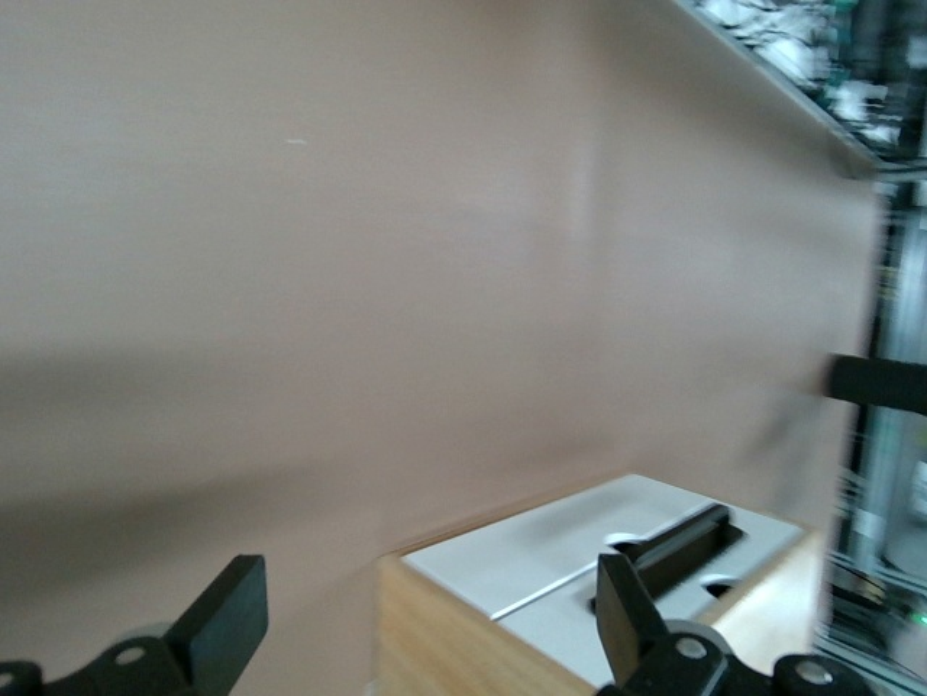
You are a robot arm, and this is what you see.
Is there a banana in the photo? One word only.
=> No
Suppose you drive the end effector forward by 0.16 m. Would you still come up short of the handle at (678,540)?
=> yep
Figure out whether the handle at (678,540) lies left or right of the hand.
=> right
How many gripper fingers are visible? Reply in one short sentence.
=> Two gripper fingers are visible.
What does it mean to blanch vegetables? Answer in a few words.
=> Boil briefly, then cool in ice water
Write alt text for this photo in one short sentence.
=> A black robot gripper near a wooden box with a white top, beside a plain beige surface.
